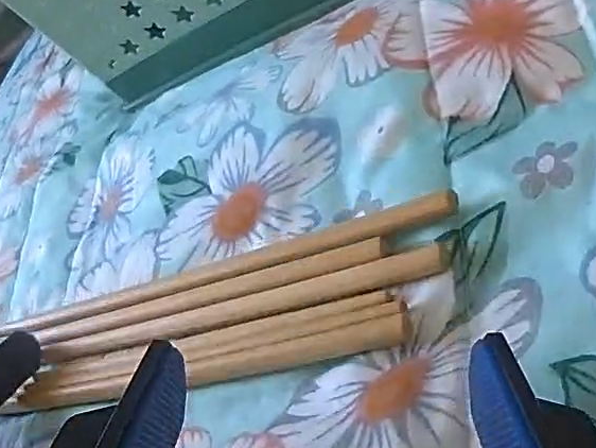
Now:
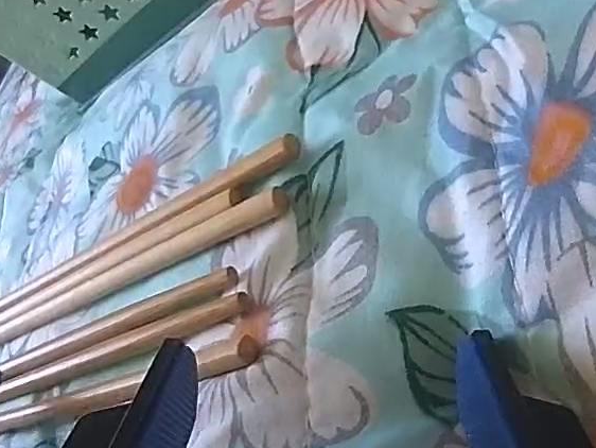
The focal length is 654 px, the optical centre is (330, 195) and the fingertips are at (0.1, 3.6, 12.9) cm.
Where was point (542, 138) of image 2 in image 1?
out of view
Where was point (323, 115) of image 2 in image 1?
[477, 171]
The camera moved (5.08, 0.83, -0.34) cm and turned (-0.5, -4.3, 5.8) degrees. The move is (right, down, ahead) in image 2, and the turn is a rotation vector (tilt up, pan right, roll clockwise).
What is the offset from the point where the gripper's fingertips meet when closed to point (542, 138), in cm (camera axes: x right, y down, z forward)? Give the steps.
Match in image 1: out of view, so can't triangulate
Depth by eye ≈ 12.3 cm
Right of the camera = (x − centre x) × depth / focal length = (542 − 330) × 12.3 / 654 = 4.0 cm
Down from the camera = (y − centre y) × depth / focal length = (138 − 195) × 12.3 / 654 = -1.1 cm
Offset = (right, down, depth) − fingertips = (4.0, -1.1, 12.3) − (0.1, 3.6, 12.9) = (3.9, -4.7, -0.6) cm
If I closed now, would that point be between the fingertips? no
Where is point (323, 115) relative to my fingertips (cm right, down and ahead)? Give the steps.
Match in image 1: (477, 171)
Lens distortion: small
With the camera's turn undone = (477, 171) rotated by (0.5, 4.3, -5.8) degrees = (526, 147)
Parallax in x = 526 − 323 = 203 px
Pixels from centre = 526 − 330 = 196 px
Depth = (focal length × move right − pixels from centre × move ahead) / parallax = (654 × 5.08 − 196 × (-0.34)) / 203 = (3322.32 − (-66.64)) / 203 = 3388.96 / 203 = 16.7 cm
Right of the camera = (x − centre x) × depth / focal length = (323 − 330) × 16.7 / 654 = -0.2 cm
Down from the camera = (y − centre y) × depth / focal length = (115 − 195) × 16.7 / 654 = -2.0 cm
Offset = (right, down, depth) − fingertips = (-0.2, -2.0, 16.7) − (0.1, 3.6, 12.9) = (-0.3, -5.6, 3.8) cm
If I closed now, would that point be between the fingertips? no
